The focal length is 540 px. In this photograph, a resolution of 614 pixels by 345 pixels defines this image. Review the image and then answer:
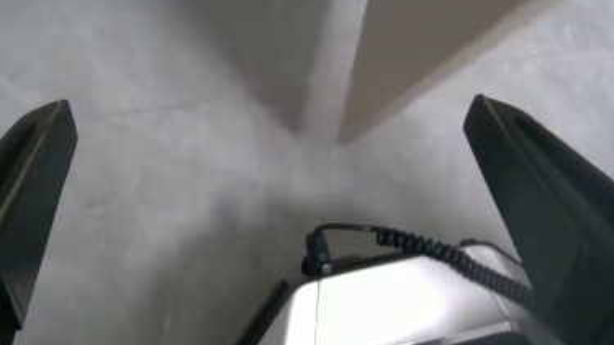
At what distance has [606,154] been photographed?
1.02 metres

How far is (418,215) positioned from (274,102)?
292 mm

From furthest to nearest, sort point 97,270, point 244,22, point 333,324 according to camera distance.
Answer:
point 244,22 > point 97,270 > point 333,324

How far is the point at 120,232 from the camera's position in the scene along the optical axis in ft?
2.48

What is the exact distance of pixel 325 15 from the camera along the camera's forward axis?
3.003 feet

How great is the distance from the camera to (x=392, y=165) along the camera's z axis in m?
0.89

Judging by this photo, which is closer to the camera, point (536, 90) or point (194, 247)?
point (194, 247)

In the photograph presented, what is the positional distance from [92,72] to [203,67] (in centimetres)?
17.5

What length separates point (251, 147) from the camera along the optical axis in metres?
0.83

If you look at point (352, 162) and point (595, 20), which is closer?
point (352, 162)

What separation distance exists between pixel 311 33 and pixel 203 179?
1.022 ft

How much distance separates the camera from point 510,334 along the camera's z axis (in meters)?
0.61

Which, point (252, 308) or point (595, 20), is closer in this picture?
point (252, 308)

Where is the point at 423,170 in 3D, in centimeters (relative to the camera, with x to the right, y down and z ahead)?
(18.5, -0.4, 90.9)

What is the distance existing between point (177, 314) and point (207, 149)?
9.69 inches

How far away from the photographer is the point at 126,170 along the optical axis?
77.5 cm

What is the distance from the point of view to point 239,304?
2.564 feet

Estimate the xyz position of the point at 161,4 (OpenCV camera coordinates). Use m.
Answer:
(-0.237, -0.274, 0.835)

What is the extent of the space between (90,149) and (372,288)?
0.46 meters

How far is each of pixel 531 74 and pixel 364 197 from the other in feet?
1.30

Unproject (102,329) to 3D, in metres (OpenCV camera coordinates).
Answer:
(-0.285, 0.219, 0.725)

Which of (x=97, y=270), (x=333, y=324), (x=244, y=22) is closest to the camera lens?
(x=333, y=324)

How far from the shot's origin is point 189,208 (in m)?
0.79
